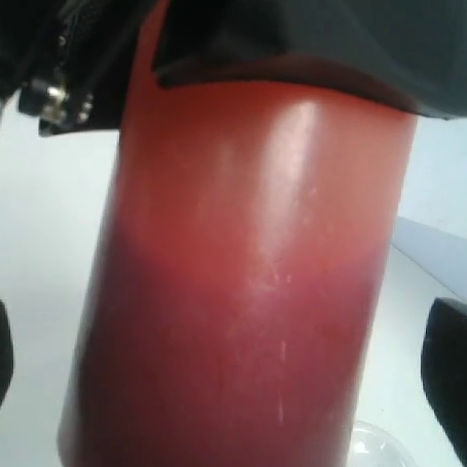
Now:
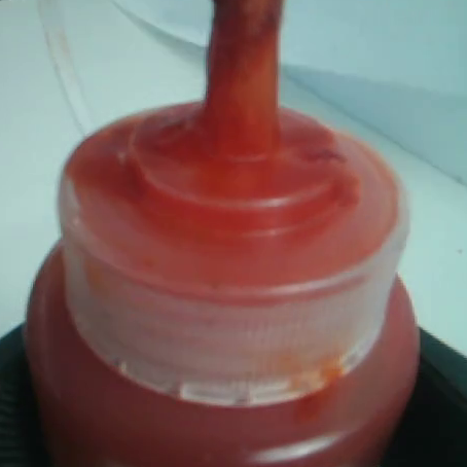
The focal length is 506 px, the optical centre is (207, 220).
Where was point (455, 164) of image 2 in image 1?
out of view
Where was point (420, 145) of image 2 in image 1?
out of view
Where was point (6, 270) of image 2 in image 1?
out of view
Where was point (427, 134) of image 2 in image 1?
out of view
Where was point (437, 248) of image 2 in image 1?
out of view
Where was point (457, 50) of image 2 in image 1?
out of view
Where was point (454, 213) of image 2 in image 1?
out of view
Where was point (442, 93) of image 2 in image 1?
out of view
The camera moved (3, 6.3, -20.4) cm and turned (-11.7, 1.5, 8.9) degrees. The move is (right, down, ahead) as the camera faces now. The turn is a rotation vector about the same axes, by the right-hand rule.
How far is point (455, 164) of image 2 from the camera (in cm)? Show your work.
In image 1: out of view, so can't triangulate
Estimated depth ≈ 55.2 cm
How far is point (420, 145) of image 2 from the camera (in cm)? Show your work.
In image 1: out of view, so can't triangulate
Estimated depth ≈ 58.1 cm
